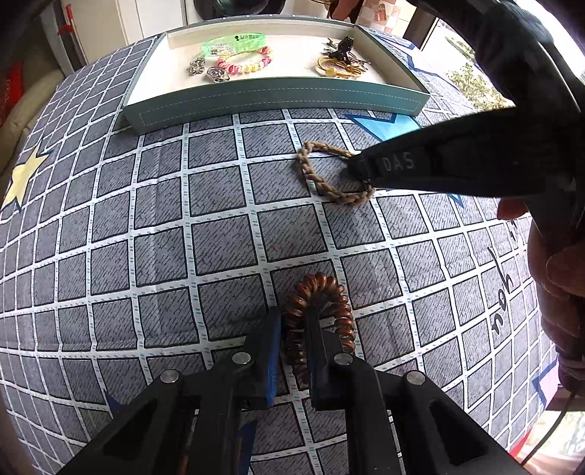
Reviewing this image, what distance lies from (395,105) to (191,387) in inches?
10.41

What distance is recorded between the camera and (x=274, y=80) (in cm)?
15.1

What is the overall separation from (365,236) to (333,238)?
2.2cm

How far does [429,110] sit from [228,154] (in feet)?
0.81

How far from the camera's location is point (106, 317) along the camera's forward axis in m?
0.11

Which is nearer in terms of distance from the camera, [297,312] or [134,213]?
[297,312]

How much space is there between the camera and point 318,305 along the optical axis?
122 mm

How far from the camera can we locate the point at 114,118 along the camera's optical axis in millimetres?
167

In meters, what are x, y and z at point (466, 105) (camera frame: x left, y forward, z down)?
(-0.291, 0.265, -0.230)

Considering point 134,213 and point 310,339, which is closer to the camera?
point 310,339

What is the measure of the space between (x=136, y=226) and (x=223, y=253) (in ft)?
0.22

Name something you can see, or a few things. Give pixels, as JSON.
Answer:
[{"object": "brown spiral hair tie", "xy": [340, 298]}, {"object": "pale yellow star", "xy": [24, 176]}]

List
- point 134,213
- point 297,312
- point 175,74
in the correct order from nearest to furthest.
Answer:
point 297,312 < point 134,213 < point 175,74

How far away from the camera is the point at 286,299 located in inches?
5.05

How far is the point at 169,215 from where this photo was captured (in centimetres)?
13.8

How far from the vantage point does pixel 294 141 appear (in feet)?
0.56

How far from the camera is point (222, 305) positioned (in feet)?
0.40

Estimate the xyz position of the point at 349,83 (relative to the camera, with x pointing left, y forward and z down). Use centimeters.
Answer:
(-4.7, 16.3, -13.2)
